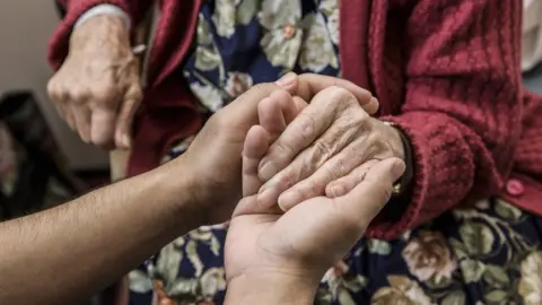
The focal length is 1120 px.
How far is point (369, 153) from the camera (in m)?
0.801
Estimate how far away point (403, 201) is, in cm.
86.2
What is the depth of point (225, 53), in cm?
94.4
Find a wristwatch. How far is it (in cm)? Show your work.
Position in the image: (407, 162)
Edges: (396, 124), (403, 191)
Apparent size = sqrt((403 - 396)**2 + (191 - 124)**2) = 67 px
True size ~ 5.0 cm
Distance = focal length * true size / apparent size = 1120 * 5.0 / 67 = 83.6 cm
